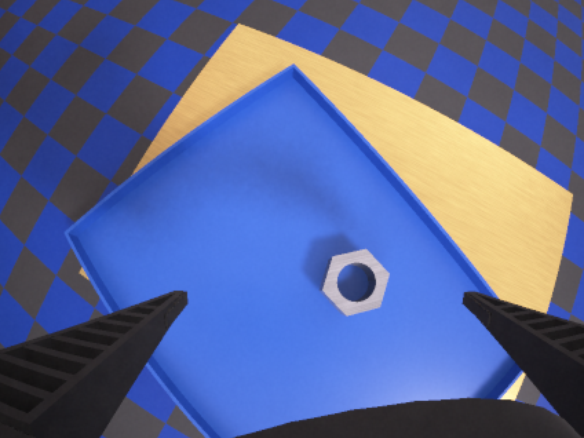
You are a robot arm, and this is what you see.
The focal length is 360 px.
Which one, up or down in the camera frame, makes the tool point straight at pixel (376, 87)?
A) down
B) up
B
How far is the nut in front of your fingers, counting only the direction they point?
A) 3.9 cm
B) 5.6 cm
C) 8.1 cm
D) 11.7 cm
B
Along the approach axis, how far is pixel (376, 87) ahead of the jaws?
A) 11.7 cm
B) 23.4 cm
A
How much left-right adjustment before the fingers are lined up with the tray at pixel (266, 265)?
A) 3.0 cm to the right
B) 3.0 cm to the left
B
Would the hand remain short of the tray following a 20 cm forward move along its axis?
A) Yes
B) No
B
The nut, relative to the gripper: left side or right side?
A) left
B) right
B
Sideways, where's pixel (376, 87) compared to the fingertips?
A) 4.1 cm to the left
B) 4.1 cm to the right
B
